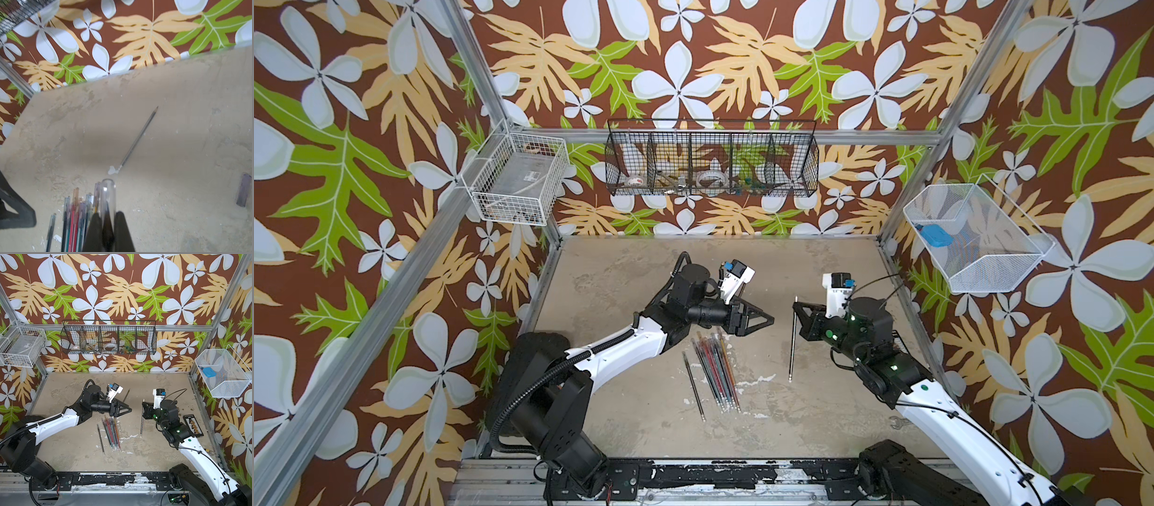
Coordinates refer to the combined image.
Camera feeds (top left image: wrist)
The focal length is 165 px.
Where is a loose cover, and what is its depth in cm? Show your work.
Position in the image: (243, 190)
Edges: (240, 206), (248, 174)
Span in pixels = √((248 − 240)² + (206 − 174)²) = 33 px
Real span ≈ 4.9 cm
Depth = focal length × real span / span in pixels = 165 × 4.9 / 33 = 24.5 cm
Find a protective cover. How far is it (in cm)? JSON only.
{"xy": [108, 194], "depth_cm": 9.0}
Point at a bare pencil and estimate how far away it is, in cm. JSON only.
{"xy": [138, 138], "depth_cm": 39.3}
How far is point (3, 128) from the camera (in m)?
0.775
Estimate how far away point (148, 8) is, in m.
0.430
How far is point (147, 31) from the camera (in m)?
0.477
